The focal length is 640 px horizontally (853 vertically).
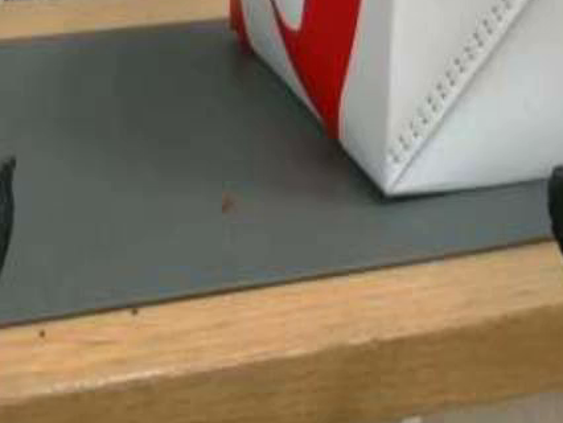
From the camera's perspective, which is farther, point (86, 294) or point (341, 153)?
point (341, 153)

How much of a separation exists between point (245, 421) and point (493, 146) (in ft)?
0.417

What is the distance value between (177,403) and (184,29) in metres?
0.432

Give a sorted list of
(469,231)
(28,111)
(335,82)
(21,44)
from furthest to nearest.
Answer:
1. (21,44)
2. (28,111)
3. (335,82)
4. (469,231)

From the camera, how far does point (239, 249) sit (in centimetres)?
20.9

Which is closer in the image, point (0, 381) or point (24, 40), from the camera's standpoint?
point (0, 381)

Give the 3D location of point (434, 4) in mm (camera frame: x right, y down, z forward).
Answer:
(51, -53, 220)

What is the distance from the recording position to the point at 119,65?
17.66 inches

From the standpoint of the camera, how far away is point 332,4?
263mm

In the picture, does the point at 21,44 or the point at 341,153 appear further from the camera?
the point at 21,44

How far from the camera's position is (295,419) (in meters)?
0.166

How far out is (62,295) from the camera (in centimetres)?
18.6

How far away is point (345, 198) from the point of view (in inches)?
9.37

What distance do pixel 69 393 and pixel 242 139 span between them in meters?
0.162

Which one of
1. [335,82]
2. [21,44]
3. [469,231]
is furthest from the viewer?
[21,44]

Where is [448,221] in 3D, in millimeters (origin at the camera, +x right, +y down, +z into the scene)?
(55, 2, 221)

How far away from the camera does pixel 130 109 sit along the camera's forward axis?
0.354 metres

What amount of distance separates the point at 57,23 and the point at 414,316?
54.0 centimetres

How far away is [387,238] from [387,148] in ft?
0.100

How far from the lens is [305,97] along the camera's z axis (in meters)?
0.329

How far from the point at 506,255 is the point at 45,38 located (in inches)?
18.12

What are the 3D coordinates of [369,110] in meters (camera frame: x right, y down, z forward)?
(0.032, -0.029, 0.241)

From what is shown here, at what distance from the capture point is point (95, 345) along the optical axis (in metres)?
0.167
